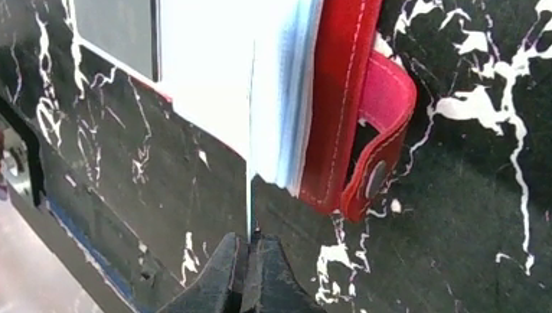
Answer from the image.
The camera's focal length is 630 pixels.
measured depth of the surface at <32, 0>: 321 millimetres
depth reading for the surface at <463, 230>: 175 millimetres
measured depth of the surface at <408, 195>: 185 millimetres
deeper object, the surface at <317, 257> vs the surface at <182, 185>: the surface at <182, 185>
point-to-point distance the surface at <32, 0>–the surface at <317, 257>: 203 millimetres
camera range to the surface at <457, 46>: 154 millimetres
